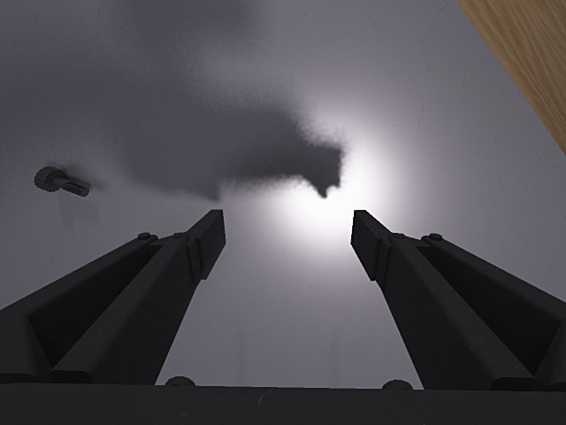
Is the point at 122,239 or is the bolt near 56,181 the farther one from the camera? The point at 122,239.
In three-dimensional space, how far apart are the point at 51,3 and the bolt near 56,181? 4.7 in.
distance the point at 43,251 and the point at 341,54 11.9 in.
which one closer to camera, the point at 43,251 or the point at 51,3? The point at 51,3.
